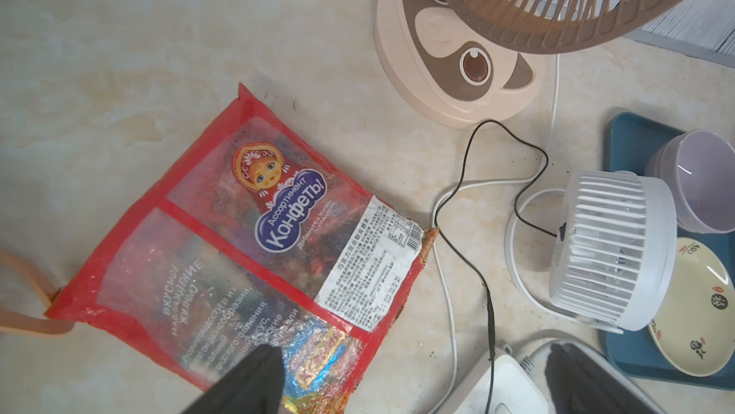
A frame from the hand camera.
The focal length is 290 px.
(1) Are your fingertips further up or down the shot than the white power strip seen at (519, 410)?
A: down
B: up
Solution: B
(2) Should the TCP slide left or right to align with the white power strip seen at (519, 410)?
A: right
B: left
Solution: A
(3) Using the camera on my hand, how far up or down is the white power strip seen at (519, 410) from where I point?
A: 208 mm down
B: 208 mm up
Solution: A
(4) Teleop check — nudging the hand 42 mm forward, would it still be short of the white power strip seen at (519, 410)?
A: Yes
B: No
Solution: A
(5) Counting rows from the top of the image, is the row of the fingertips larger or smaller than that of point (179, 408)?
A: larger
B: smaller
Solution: B
